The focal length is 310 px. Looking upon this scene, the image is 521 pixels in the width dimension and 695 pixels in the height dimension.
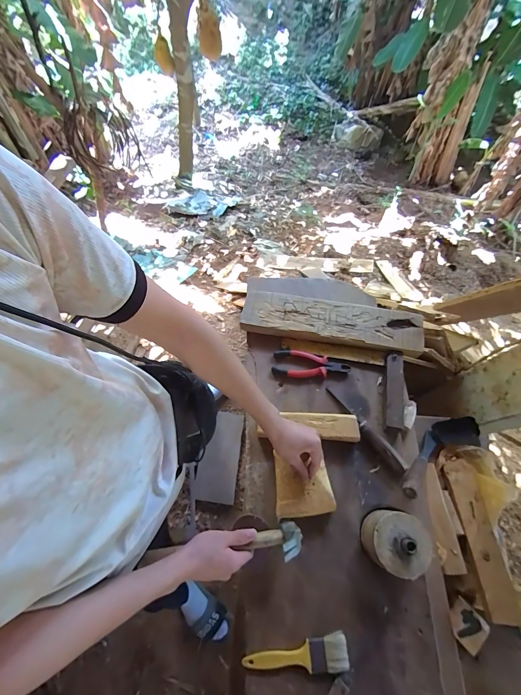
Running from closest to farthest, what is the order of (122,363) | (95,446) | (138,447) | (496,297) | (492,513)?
(95,446) < (138,447) < (122,363) < (492,513) < (496,297)

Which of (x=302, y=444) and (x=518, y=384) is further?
(x=518, y=384)

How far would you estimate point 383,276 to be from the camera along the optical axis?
2.608 m

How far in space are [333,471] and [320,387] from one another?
189 mm

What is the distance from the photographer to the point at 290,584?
0.565 metres

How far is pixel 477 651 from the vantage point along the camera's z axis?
1.987 ft

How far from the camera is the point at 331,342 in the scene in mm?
789

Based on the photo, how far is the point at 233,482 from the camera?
132.7 cm

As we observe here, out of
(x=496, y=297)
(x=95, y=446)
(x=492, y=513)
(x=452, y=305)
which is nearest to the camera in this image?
(x=95, y=446)

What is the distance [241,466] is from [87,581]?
1004mm

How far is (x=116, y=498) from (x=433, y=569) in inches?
24.34

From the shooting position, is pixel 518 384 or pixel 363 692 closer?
pixel 363 692

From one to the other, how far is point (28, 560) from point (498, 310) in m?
1.143

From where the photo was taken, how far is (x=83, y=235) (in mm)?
288

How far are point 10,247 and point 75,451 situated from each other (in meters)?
0.204

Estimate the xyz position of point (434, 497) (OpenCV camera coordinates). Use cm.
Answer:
(39.4, 33.9, 70.0)

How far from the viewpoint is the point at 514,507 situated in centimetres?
137.3

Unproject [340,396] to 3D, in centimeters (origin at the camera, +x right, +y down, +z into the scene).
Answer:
(19.1, 11.6, 74.0)

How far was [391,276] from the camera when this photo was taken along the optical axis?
101.70 inches

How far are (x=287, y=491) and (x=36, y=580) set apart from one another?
42.0 centimetres

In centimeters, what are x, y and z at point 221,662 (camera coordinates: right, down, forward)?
(-13.6, 110.3, 108.7)

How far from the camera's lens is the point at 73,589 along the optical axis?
0.372 m

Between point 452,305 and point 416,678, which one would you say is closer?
point 416,678
